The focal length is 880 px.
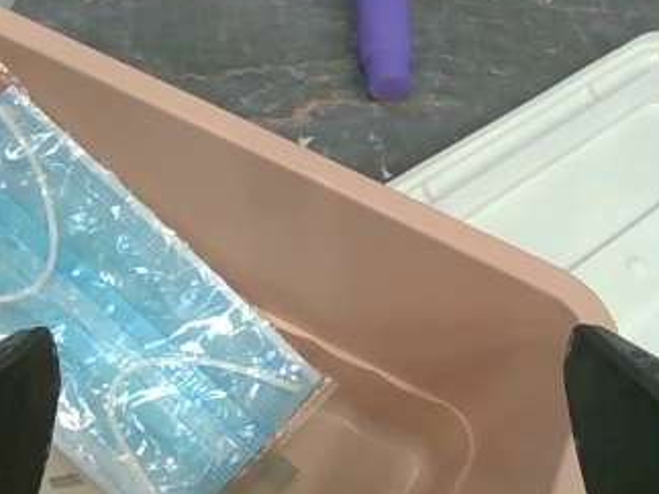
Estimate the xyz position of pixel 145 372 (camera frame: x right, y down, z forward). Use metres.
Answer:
(-0.074, 0.050, 0.355)

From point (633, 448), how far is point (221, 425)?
10.26 inches

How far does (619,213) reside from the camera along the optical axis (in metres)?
0.494

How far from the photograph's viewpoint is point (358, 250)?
31.7cm

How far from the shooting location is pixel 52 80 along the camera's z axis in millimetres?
315

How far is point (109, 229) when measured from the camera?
34.3cm

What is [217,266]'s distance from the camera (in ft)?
1.208

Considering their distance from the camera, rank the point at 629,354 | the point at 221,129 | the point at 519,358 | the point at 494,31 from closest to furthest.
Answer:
the point at 629,354, the point at 221,129, the point at 519,358, the point at 494,31

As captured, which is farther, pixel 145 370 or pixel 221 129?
pixel 145 370

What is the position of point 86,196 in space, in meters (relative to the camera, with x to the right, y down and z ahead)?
(-0.094, -0.019, 0.338)

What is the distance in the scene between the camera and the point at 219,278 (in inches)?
14.15

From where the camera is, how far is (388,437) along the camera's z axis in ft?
1.317

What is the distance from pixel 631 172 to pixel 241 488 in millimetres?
289

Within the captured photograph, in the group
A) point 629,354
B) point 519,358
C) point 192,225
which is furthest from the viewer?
point 192,225

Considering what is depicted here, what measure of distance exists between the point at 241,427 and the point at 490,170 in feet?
0.697

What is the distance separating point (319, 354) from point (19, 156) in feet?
0.488

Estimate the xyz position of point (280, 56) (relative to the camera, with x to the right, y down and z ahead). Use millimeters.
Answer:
(-29, -111, 512)

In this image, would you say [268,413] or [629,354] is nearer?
[629,354]

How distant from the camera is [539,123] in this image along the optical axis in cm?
51.0

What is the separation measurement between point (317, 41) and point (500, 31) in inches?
4.67

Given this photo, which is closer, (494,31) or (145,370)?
(145,370)

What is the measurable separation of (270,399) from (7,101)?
0.156 meters

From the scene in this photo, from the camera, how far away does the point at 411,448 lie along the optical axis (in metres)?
0.400
